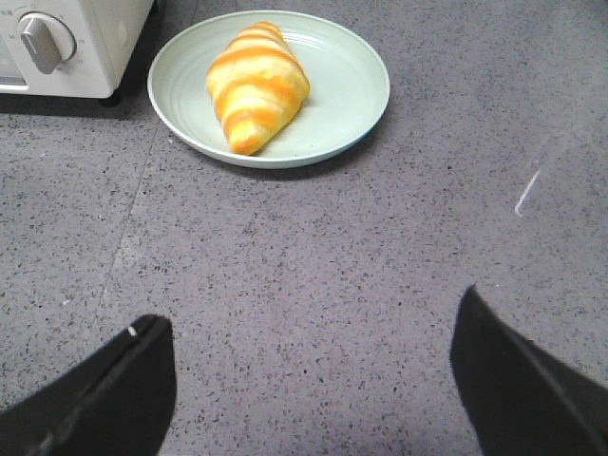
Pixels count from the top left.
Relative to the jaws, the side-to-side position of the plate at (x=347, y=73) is 1.4 inches right.
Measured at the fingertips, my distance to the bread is 10.8 inches.
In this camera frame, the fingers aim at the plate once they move up.
